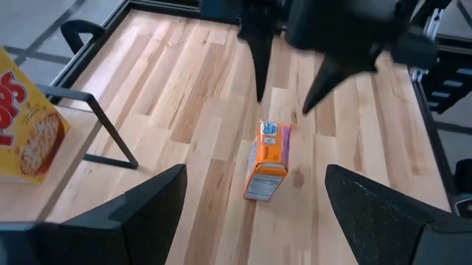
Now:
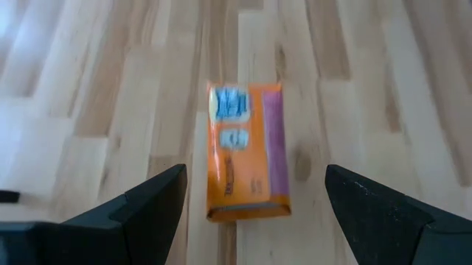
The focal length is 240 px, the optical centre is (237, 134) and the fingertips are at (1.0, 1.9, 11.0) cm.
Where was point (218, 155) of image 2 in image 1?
[262, 146]
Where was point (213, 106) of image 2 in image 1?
[262, 127]
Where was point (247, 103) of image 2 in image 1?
[276, 129]
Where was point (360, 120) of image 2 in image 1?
[337, 161]
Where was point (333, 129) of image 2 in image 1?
[320, 163]
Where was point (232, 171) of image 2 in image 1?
[267, 152]
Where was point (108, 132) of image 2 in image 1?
[189, 142]
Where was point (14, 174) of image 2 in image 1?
[136, 154]
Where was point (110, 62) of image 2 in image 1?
[195, 104]
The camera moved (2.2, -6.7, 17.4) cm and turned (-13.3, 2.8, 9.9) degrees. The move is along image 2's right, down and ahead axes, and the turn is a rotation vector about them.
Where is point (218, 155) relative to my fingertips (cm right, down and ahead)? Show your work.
Same point in image 1: (262, 146)
Lens distortion: small
With the camera's turn undone = (262, 146) rotated by (13.3, -2.8, -9.9) degrees = (247, 87)
Parallax in y = 87 − 155 = -68 px
Pixels from centre = 87 − 134 = -47 px
Depth = (focal length × move down − pixels from centre × move ahead) / parallax = (240 × (-6.7) − (-47) × 17.4) / (-68) = (-1608 − (-817.8)) / (-68) = -790.2 / (-68) = 11.6 cm
Right of the camera = (x − centre x) × depth / focal length = (218 − 237) × 11.6 / 240 = -0.9 cm
Down from the camera = (y − centre y) × depth / focal length = (155 − 134) × 11.6 / 240 = 1.0 cm
Offset = (right, down, depth) − fingertips = (-0.9, 1.0, 11.6) − (1.0, 1.9, 11.0) = (-1.9, -0.9, 0.6) cm
If I closed now, would that point be between the fingertips? maybe
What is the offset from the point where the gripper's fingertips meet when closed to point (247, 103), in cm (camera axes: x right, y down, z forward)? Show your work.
Same point in image 1: (276, 129)
Lens distortion: small
With the camera's turn undone = (276, 129) rotated by (13.3, -2.8, -9.9) degrees = (259, 67)
Parallax in y = 67 − 103 = -36 px
Pixels from centre = 67 − 134 = -67 px
Depth = (focal length × move down − pixels from centre × move ahead) / parallax = (240 × (-6.7) − (-67) × 17.4) / (-36) = (-1608 − (-1165.8)) / (-36) = -442.2 / (-36) = 12.3 cm
Right of the camera = (x − centre x) × depth / focal length = (247 − 237) × 12.3 / 240 = 0.5 cm
Down from the camera = (y − centre y) × depth / focal length = (103 − 134) × 12.3 / 240 = -1.6 cm
Offset = (right, down, depth) − fingertips = (0.5, -1.6, 12.3) − (1.0, 1.9, 11.0) = (-0.5, -3.5, 1.3) cm
If I closed now, would that point be between the fingertips? no
